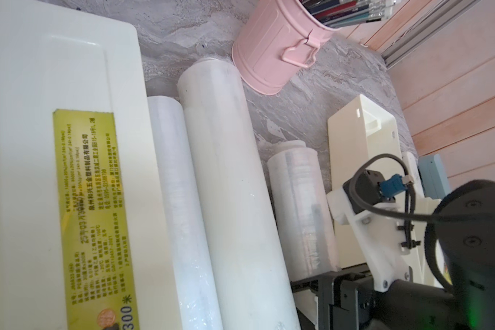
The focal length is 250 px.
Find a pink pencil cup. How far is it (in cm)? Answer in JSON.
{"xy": [282, 37], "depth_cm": 28.1}
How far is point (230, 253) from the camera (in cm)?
20.6
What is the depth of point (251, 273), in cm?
20.1
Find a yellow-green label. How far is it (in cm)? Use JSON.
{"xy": [101, 304], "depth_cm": 12.3}
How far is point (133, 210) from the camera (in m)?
0.141
